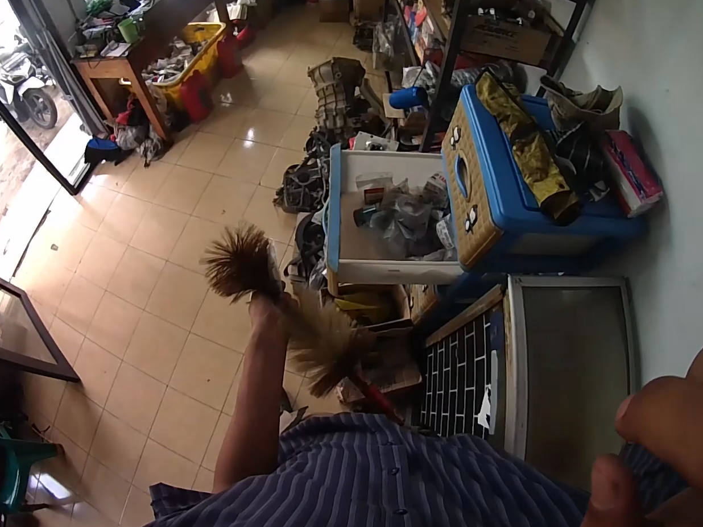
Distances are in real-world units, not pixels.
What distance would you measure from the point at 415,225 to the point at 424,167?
0.223m

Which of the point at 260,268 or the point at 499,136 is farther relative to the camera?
the point at 499,136

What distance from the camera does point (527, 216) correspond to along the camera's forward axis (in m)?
0.627

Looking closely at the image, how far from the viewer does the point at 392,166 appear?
42.13 inches

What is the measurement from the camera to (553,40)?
827 millimetres

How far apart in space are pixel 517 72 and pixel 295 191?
4.245 feet

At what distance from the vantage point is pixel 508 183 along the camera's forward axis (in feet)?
2.098

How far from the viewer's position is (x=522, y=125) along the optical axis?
2.106 feet

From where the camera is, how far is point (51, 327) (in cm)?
158.6

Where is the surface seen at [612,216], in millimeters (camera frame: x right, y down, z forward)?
(612, -90, 640)

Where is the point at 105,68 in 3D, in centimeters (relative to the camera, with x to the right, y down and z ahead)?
(-142.5, -113.4, 142.5)

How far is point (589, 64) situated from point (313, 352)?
1.151 metres

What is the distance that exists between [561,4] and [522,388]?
1.319 metres

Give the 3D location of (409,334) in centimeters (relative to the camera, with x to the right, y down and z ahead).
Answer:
(24.6, 29.9, 144.2)

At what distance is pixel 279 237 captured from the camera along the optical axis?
186.7 cm

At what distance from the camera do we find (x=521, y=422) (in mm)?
580

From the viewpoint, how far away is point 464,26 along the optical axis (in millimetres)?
843

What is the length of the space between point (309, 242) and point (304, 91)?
1.343 metres

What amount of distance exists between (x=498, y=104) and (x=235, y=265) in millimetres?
652
